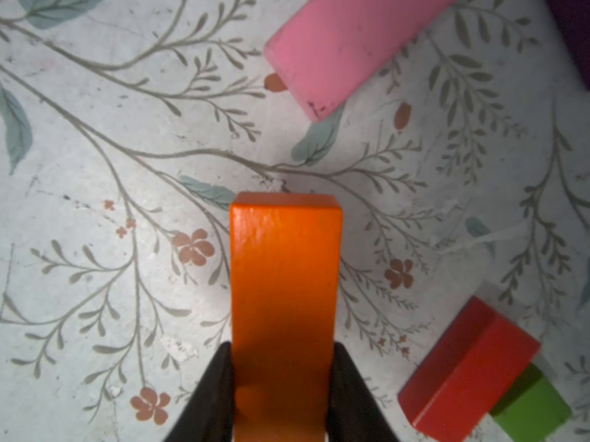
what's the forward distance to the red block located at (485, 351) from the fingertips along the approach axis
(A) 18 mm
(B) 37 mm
(A) 18 mm
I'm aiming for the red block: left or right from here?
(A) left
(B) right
(B) right
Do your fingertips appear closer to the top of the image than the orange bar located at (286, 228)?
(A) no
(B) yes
(A) no
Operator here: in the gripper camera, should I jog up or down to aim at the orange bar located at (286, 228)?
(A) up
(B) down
(A) up
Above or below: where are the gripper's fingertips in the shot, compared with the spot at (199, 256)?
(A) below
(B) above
(A) below
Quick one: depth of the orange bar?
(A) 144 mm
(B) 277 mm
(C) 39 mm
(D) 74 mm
(D) 74 mm
